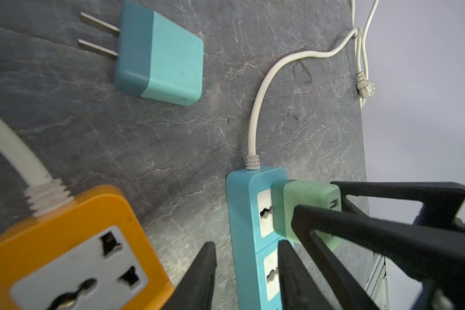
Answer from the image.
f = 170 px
Is the gripper to the right or left of the green plug located at (x=308, y=193) in the image?
left
Checking alignment: is the blue strip located at (x=242, y=227) over 0.051 metres off the gripper's pointing line? Answer yes or no.
No
